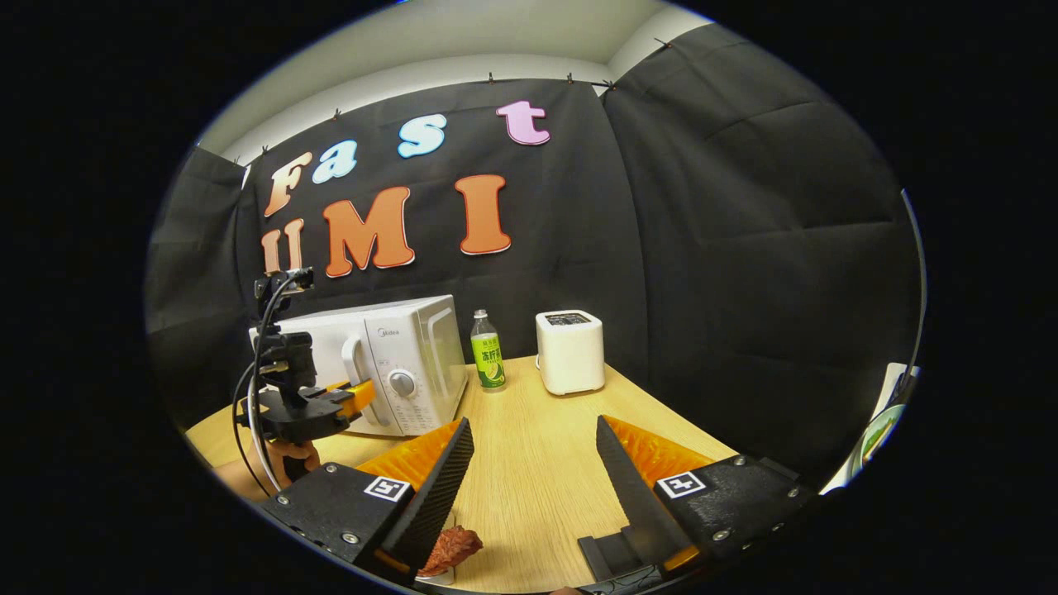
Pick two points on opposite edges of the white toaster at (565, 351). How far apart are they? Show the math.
Real size ≈ 12.1 cm
Edges: (538, 352), (602, 351)
Size in the image = √((602 − 538)² + (352 − 351)²) = 64 px
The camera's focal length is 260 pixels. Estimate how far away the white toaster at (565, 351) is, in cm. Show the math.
Distance = focal length × real size / size in the image = 260 × 12.1 / 64 = 49.2 cm
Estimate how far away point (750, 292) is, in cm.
48.4
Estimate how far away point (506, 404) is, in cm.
48.6
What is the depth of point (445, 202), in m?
0.74
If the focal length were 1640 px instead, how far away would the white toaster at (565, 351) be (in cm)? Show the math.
Distance = focal length × real size / size in the image = 1640 × 12.1 / 64 = 310.1 cm
